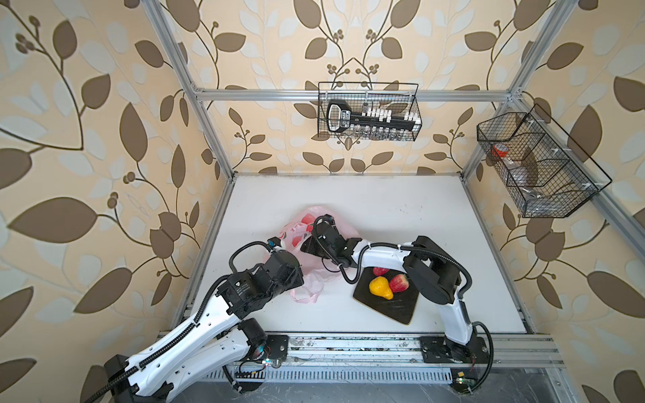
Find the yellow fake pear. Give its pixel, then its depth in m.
(379, 286), 0.814 m
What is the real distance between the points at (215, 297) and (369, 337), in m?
0.52
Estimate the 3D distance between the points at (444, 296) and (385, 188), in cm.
75.1
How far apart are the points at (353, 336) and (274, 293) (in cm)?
36.5
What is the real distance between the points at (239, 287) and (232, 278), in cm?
3.5
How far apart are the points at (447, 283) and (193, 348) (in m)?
0.51
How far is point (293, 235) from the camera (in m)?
0.84
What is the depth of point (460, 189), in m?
1.18
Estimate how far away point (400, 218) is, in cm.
108.6
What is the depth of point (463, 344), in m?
0.63
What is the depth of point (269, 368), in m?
0.72
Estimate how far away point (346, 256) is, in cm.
68.5
